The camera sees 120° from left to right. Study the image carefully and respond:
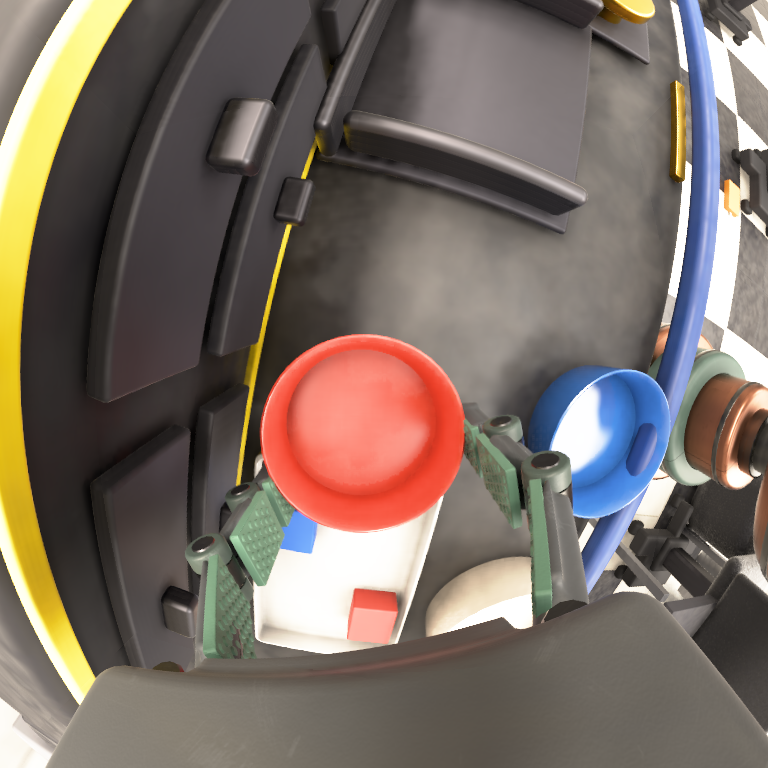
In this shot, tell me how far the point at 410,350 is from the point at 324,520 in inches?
3.38

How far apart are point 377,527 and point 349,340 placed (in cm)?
8.6

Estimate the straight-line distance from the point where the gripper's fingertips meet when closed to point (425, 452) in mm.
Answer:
35

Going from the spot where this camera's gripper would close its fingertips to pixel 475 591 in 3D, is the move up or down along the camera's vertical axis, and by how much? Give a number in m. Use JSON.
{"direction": "down", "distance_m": 0.140}

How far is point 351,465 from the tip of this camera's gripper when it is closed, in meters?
0.024

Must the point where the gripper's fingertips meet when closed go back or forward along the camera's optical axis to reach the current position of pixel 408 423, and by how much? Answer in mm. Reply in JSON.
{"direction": "forward", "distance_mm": 20}

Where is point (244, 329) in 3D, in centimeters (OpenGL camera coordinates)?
(-7.0, 2.7, -17.5)

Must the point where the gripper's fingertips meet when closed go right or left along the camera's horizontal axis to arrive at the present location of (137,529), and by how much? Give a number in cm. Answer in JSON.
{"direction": "left", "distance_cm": 7.8}

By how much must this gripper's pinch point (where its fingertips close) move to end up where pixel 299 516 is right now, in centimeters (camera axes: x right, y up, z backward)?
(-5.8, -6.0, -9.0)

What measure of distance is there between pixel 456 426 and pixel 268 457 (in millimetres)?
85

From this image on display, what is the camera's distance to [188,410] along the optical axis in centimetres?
15.4

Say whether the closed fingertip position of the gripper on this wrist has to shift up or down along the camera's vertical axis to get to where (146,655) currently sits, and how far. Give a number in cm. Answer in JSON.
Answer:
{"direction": "down", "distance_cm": 7.6}

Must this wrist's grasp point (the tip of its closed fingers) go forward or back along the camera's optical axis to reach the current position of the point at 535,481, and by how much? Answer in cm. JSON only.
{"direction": "back", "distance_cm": 6.9}

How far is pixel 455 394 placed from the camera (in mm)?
156

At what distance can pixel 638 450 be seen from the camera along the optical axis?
0.261 metres

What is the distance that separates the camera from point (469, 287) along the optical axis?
10.05 inches

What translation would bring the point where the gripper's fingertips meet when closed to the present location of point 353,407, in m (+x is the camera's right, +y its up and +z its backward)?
(-0.011, 0.026, -0.017)

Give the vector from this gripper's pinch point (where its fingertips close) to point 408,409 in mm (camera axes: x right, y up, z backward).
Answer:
(17, 25, -19)

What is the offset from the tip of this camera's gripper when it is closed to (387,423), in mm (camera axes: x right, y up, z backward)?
(6, 18, -19)

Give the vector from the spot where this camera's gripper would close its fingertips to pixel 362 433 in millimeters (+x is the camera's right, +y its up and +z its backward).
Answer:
(-6, 13, -19)
